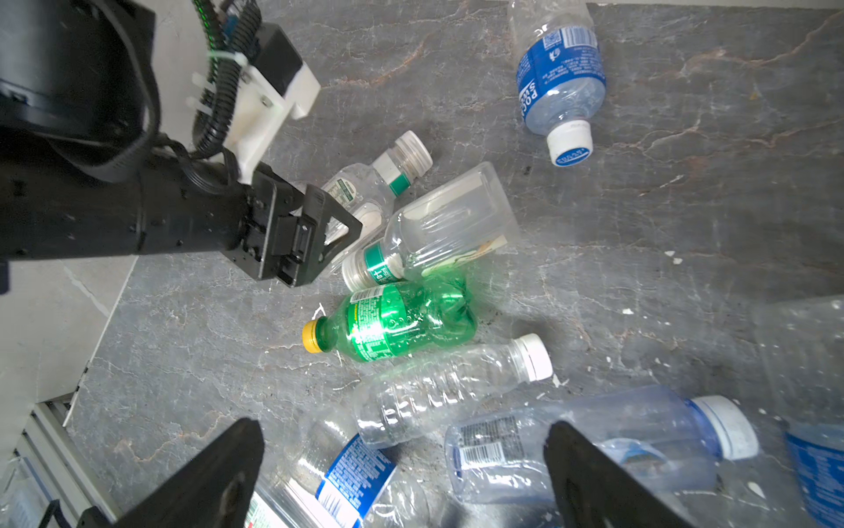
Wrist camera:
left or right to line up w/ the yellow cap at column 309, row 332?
The yellow cap at column 309, row 332? left.
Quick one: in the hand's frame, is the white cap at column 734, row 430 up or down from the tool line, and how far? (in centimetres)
The gripper should go 7.0 centimetres down.
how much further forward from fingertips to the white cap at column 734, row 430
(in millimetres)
About 50 millimetres, forward only.
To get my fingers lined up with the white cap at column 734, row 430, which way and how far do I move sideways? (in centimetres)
19.4 centimetres to the right.
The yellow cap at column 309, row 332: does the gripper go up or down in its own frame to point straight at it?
It's down in the gripper's frame.
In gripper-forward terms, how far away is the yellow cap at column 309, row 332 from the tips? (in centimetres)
16.2 centimetres forward.
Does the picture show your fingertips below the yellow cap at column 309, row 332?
Yes.
